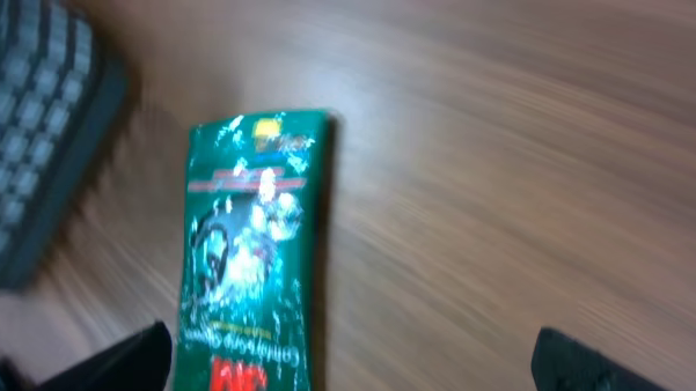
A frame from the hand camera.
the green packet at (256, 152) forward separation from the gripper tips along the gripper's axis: 22.0 centimetres
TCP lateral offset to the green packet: Left: 7.8 centimetres
